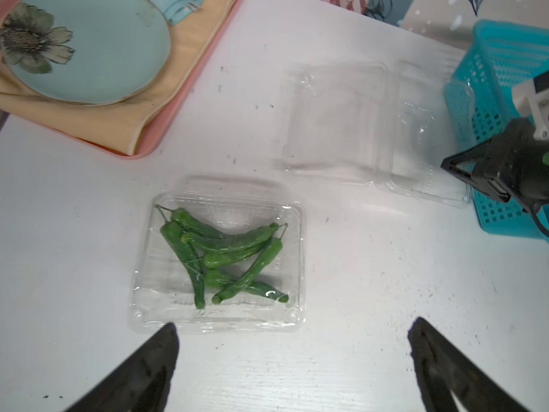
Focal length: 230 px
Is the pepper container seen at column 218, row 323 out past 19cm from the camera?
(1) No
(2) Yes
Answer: 2
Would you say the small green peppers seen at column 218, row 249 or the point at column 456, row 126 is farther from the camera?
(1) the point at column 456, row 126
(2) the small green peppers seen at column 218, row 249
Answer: 1
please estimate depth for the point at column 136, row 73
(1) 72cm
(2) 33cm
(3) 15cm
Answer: 2
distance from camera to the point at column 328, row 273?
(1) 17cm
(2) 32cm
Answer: 2
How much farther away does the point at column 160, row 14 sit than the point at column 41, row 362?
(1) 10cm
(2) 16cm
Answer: 1
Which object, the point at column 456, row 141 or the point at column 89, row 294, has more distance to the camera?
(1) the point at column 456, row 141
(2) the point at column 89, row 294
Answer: 1
